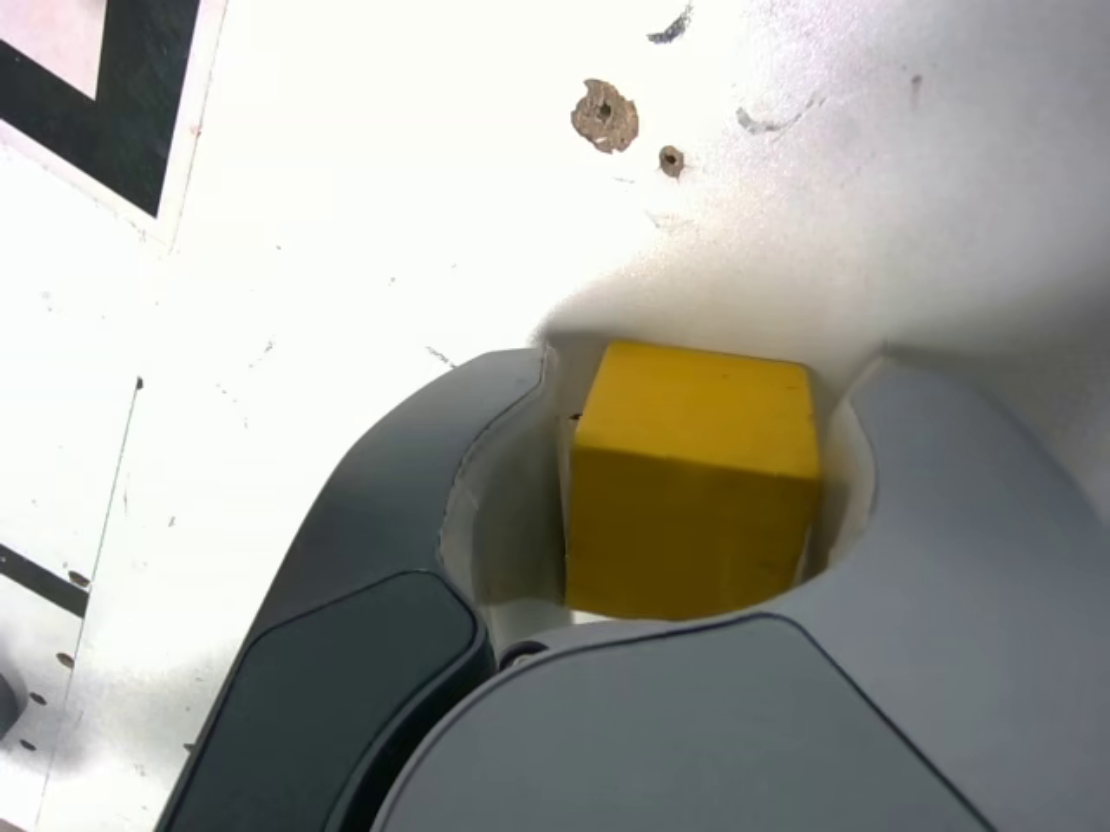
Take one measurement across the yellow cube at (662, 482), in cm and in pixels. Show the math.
Physical size: about 4.1 cm
Edge pixels: (569, 476), (822, 493)
Apparent size = sqrt((822 - 569)^2 + (493 - 476)^2) = 254 px
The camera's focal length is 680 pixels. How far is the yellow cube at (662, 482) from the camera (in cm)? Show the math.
Distance = focal length * physical size / apparent size = 680 * 4.1 / 254 = 11.0 cm
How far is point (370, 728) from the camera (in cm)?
6.1
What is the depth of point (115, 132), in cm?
14.8
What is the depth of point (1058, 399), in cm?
12.7
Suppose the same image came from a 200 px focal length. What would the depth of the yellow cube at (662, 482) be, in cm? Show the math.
Distance = focal length * physical size / apparent size = 200 * 4.1 / 254 = 3.2 cm
